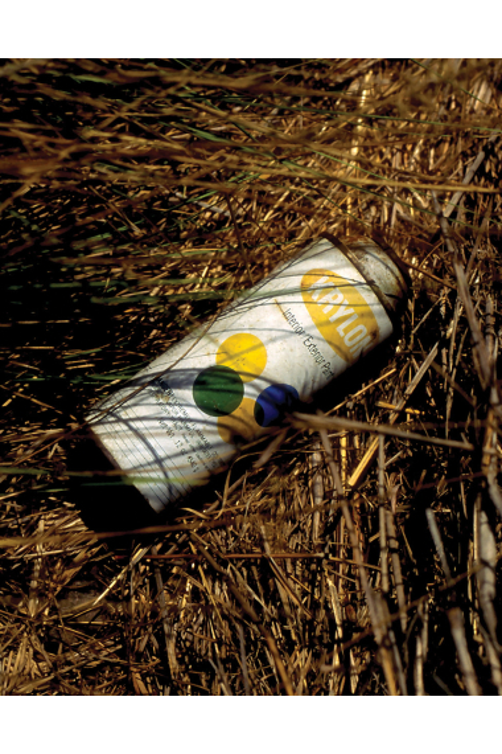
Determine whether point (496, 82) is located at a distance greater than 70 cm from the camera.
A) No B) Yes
A
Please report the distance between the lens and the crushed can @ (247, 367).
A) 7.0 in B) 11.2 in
B
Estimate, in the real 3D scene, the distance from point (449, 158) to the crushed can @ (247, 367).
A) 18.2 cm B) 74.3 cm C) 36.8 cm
A
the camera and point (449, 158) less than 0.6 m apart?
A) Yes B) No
A
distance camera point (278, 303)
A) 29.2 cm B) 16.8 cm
A
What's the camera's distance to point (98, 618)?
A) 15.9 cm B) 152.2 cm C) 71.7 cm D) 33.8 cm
D
